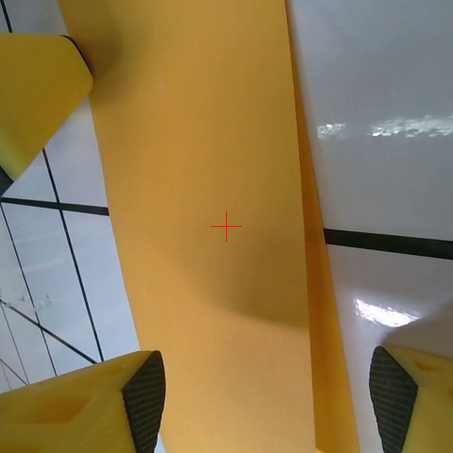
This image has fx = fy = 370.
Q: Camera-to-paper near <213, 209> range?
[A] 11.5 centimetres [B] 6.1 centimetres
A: [A] 11.5 centimetres
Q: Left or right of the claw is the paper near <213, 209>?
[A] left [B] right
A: [A] left
